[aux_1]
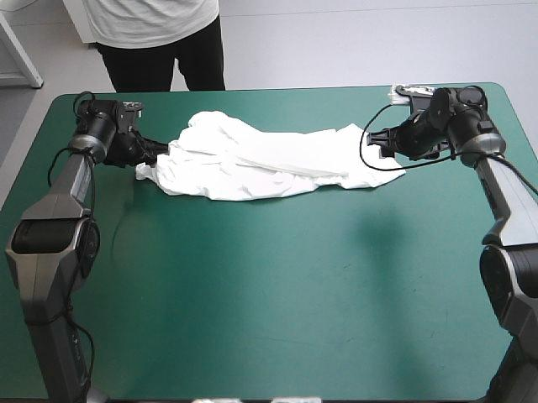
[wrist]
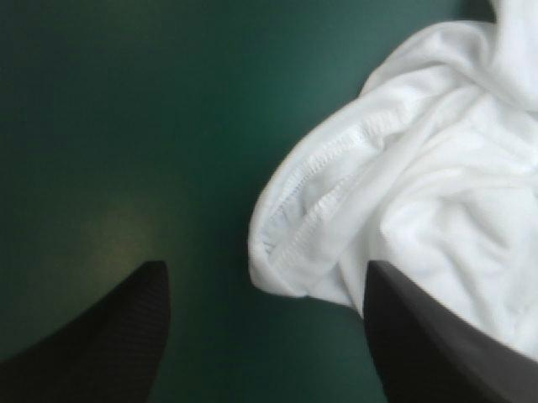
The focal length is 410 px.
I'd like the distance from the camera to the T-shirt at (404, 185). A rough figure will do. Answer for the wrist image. 6 inches
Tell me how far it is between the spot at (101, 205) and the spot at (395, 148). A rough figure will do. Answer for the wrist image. 5 inches
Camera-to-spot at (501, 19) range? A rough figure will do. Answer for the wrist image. 6 inches
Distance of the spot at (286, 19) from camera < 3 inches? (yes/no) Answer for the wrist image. no
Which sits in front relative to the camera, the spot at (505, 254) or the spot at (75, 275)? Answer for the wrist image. the spot at (505, 254)
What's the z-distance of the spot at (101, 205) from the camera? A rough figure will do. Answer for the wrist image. 7 inches
